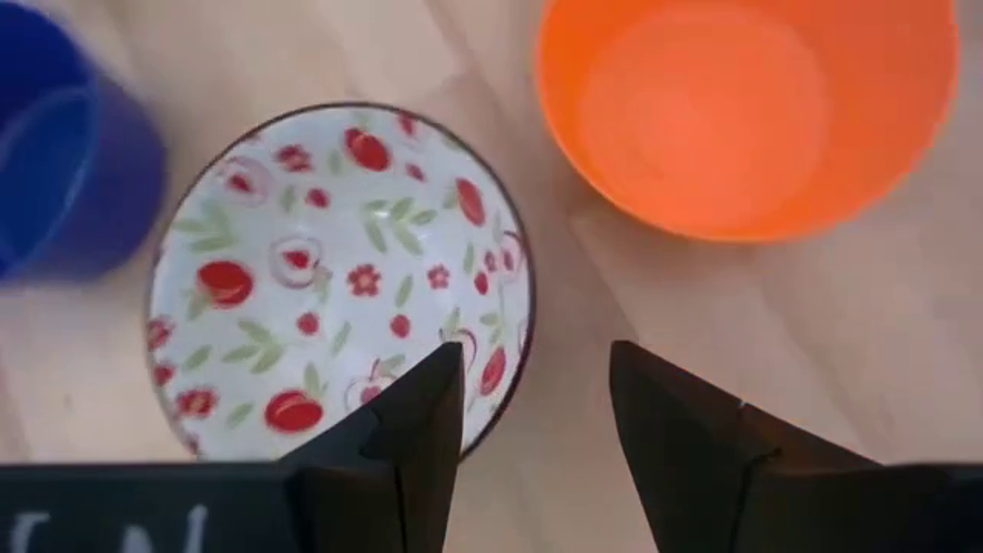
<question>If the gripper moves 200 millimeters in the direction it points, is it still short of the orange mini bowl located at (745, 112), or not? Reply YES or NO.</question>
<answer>NO</answer>
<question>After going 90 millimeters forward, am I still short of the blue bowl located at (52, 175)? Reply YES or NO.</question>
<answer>YES</answer>
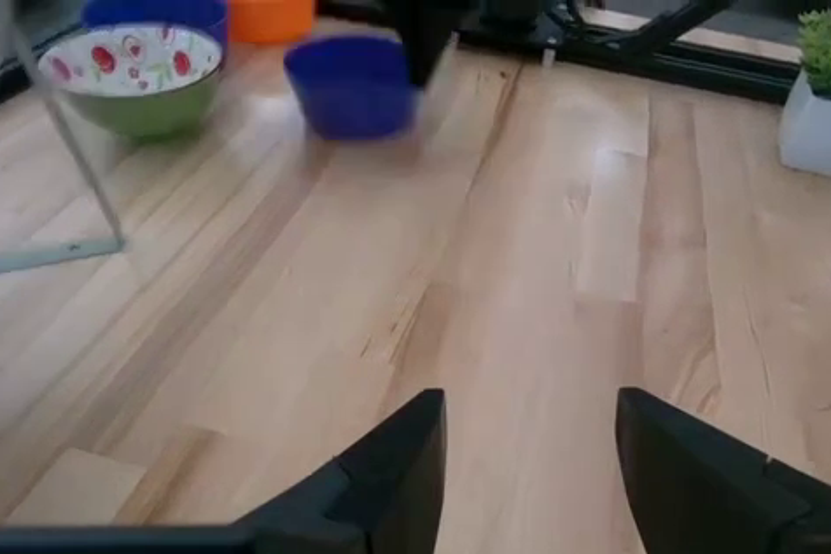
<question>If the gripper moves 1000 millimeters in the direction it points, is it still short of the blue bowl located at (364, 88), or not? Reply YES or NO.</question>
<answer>NO</answer>
